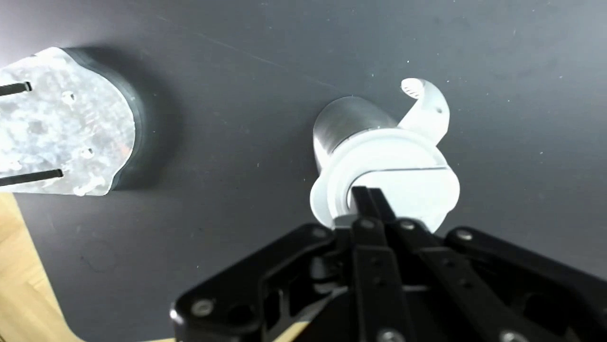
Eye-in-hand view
Is the spot at (187, 175) in excess of 100 cm from the lens? Return a boolean.
=> false
the camera and the lid near (384, 149) less than 10 cm apart? Return a boolean.
=> false
Let me know the depth of the spot at (556, 117).
=> It's about 44.4 cm away.
